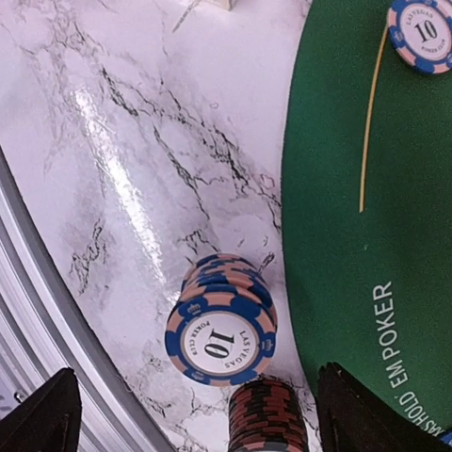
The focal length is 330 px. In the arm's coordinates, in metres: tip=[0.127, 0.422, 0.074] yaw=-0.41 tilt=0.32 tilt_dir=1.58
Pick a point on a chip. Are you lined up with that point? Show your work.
Chip: pixel (219, 334)
Going straight down, the gripper lands at: (206, 358)
Gap right in the picture ~ 0.004 m
Gap up in the picture ~ 0.011 m
Picture right, in the arm's axes = (cos(yaw), sin(yaw)) = (cos(-0.41), sin(-0.41)) = (0.917, -0.399)
Picture up, in the arm's axes = (-sin(yaw), cos(yaw)) = (0.399, 0.917)
Move = gap right * picture right + gap up * picture up = 0.004 * (0.917, -0.399) + 0.011 * (0.399, 0.917) = (0.008, 0.008) m
New position = tip + move = (0.127, 0.422) + (0.008, 0.008) = (0.135, 0.430) m
Length of the move = sqrt(0.008**2 + 0.008**2) = 0.011 m
Lined up (within 0.02 m)? 0.011 < 0.02, so yes
